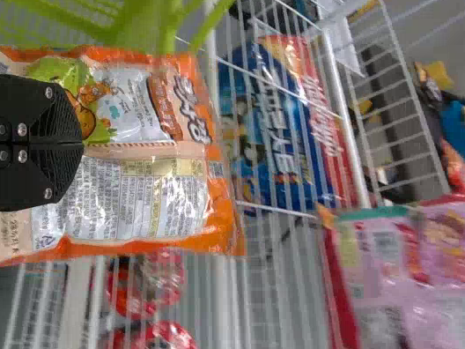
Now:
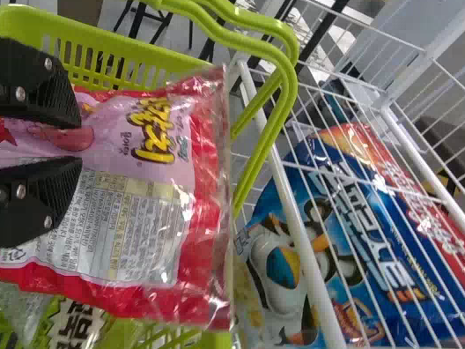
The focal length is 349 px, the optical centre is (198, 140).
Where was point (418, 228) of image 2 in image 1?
[313, 133]
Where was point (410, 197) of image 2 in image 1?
[316, 109]
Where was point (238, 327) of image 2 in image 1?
hidden
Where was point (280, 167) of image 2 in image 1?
[213, 62]
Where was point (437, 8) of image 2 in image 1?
out of view
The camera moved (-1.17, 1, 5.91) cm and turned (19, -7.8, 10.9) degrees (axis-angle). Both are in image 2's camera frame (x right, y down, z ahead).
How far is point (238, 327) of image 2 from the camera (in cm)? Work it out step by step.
Match in image 1: hidden, so can't triangulate
Depth by eye ≈ 47.7 cm
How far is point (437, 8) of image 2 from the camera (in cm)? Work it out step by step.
Match in image 1: out of view, so can't triangulate
Depth by eye ≈ 174.1 cm
